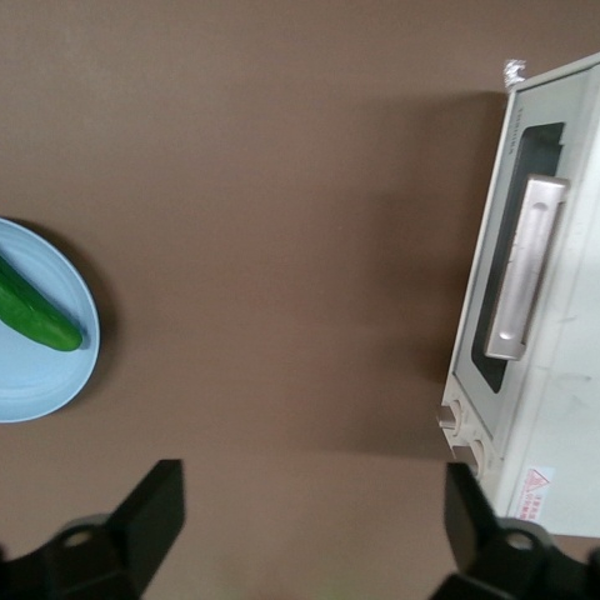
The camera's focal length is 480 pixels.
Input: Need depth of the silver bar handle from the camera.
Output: approximately 0.326 m
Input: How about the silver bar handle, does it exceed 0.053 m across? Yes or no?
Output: no
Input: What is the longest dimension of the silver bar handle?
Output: approximately 0.133 m
